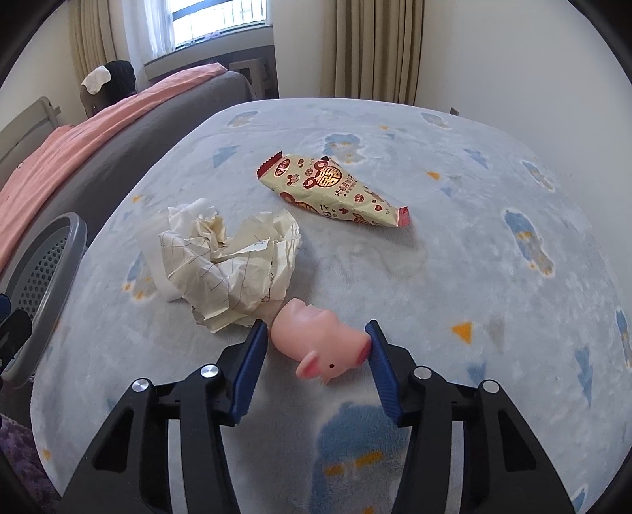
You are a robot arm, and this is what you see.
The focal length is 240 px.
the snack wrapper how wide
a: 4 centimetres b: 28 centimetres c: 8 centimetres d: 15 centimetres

a

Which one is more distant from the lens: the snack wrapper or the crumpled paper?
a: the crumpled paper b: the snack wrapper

b

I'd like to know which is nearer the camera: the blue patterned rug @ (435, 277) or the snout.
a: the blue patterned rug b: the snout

b

